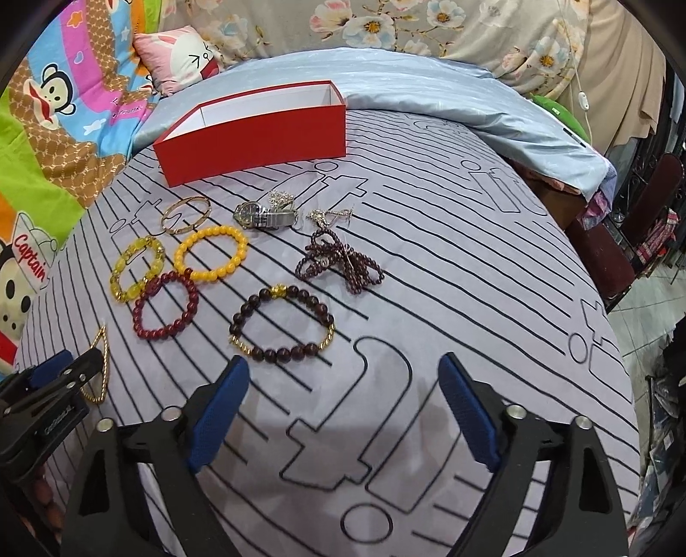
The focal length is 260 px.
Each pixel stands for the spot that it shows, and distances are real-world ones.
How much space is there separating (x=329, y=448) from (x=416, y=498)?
53mm

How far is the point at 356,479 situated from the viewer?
4.21 inches

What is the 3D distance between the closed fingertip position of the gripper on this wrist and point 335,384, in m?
0.02

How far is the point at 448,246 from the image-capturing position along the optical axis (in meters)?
0.20

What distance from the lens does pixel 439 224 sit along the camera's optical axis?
21.0cm

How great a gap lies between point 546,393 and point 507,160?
513mm

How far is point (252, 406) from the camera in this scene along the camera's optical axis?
0.13m

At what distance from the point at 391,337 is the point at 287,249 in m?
0.10

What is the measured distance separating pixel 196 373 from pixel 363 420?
10.4 cm

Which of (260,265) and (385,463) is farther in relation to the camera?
(260,265)

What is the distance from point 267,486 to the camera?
10.2cm

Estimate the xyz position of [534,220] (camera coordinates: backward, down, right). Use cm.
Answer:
(-22.0, -7.2, 20.0)

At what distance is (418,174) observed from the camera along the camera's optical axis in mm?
257

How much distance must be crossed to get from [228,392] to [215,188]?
24.1cm

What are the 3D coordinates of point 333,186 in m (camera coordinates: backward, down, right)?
(-0.243, -0.098, -0.010)

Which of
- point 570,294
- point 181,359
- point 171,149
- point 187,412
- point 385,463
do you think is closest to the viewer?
point 187,412

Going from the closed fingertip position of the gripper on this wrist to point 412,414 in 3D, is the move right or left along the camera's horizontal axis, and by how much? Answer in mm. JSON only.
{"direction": "right", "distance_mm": 35}

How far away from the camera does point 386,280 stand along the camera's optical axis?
0.587 feet

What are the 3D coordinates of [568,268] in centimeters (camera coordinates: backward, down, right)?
(-18.4, -1.9, 21.1)

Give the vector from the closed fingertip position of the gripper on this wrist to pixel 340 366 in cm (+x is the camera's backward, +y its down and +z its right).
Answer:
(-1.6, 0.8, -0.3)

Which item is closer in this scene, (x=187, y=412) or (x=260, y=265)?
(x=187, y=412)

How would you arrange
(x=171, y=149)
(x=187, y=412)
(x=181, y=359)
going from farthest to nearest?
1. (x=171, y=149)
2. (x=181, y=359)
3. (x=187, y=412)

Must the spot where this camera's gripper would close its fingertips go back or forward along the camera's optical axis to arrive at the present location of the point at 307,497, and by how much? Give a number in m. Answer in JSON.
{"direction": "back", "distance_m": 0.029}

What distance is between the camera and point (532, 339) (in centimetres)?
14.9

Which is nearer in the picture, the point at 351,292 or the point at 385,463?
the point at 385,463

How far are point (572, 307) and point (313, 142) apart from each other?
0.985 ft

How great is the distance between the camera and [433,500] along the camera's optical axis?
97 millimetres
